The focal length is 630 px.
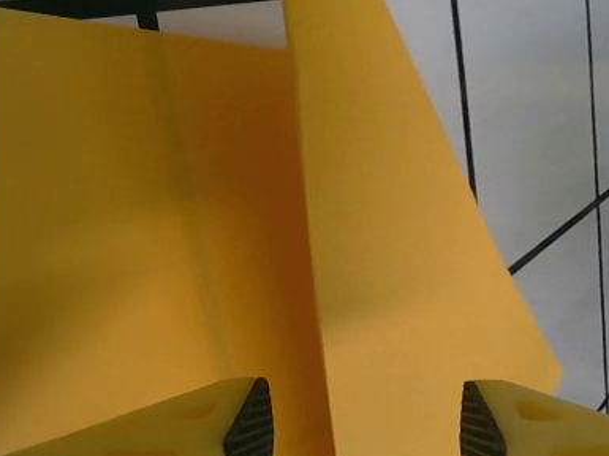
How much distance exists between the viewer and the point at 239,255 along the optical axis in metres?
0.131

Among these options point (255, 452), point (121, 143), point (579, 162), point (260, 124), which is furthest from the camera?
point (579, 162)

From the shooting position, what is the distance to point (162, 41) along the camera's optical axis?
0.114m

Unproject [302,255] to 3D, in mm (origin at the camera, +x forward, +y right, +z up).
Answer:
(144, 0, -6)

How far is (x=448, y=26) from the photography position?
174 mm

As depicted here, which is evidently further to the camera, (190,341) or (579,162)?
(579,162)

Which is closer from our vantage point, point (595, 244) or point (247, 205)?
point (247, 205)

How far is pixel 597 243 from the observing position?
0.269 m

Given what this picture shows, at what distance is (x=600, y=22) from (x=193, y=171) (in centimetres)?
20.9

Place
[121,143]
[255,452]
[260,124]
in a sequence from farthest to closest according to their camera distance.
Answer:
[260,124]
[121,143]
[255,452]

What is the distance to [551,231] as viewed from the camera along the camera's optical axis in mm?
235

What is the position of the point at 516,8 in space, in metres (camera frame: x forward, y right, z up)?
(0.200, 0.071, 0.073)

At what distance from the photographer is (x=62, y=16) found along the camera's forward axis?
0.101 m

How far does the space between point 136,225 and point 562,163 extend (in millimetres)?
180

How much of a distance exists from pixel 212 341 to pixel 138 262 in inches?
0.95

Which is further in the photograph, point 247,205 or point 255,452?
point 247,205

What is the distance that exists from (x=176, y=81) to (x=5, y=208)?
0.037 meters

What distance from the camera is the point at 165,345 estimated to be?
122mm

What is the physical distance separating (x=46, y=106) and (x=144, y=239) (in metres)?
0.029

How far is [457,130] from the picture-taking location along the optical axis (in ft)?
0.601

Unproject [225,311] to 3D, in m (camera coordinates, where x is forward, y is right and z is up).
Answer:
(0.131, -0.016, -0.017)

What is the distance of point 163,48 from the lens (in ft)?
0.374

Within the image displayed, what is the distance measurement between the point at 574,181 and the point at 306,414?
6.24 inches
